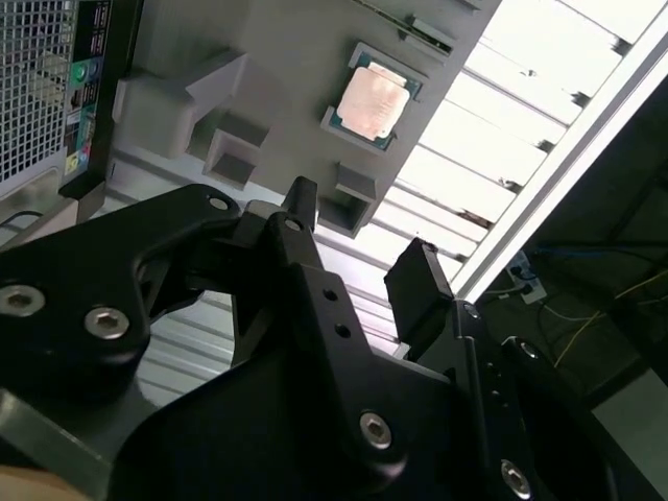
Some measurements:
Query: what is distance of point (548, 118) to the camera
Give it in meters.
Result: 0.315 m.
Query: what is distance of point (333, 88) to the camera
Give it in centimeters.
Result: Approximately 30.2 cm.
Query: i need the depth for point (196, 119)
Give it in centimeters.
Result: 20.0 cm.
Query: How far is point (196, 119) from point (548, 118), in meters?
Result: I get 0.261 m.
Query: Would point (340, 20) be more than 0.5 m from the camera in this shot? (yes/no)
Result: no
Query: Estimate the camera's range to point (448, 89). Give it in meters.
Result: Approximately 0.299 m.
